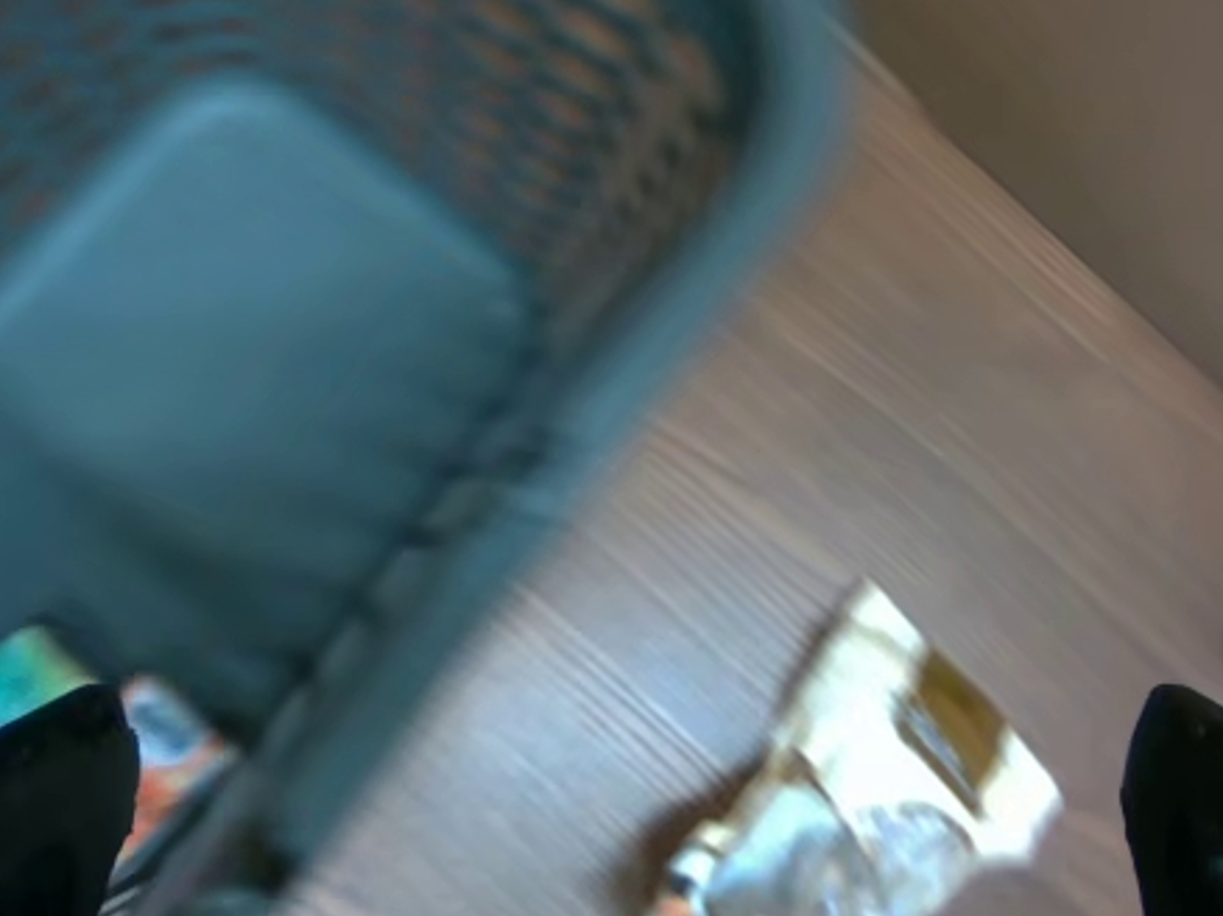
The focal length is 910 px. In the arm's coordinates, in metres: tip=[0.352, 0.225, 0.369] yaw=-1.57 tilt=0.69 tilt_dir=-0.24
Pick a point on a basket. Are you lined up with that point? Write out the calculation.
Basket: pixel (235, 222)
Where the gripper would land if lowered straight down: (438, 639)
Gap right in the image ≈ -0.110 m
Gap up in the image ≈ 0.202 m
Image right, in the arm's axes = (cos(yaw), sin(yaw)) = (cos(-1.57), sin(-1.57)) = (0.001, -1.000)
Image up, in the arm's axes = (-sin(yaw), cos(yaw)) = (1.000, 0.001)
Move = gap right × image right + gap up × image up = -0.110 × (0.001, -1.000) + 0.202 × (1.000, 0.001) = (0.202, 0.110) m
Target = tip + move = (0.352, 0.225) + (0.202, 0.110) = (0.554, 0.335) m
Distance to move = √(0.202² + 0.110²) = 0.230 m
Lined up (within 0.02 m)? 0.230 ≥ 0.02, so no
